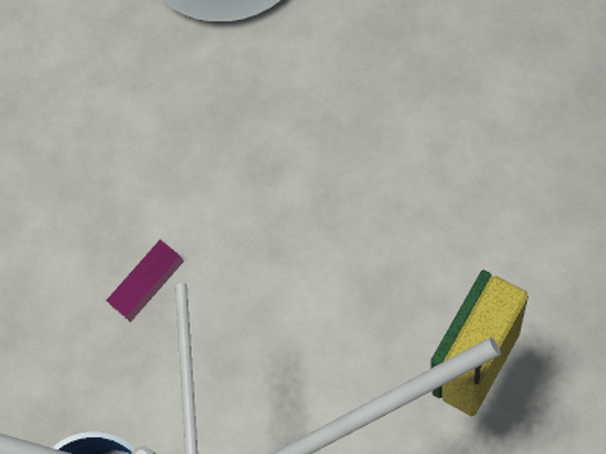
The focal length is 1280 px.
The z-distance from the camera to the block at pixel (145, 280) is 988 millimeters.
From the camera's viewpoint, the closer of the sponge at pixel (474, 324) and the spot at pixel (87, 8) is the sponge at pixel (474, 324).
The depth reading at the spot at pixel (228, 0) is 1068 millimeters.
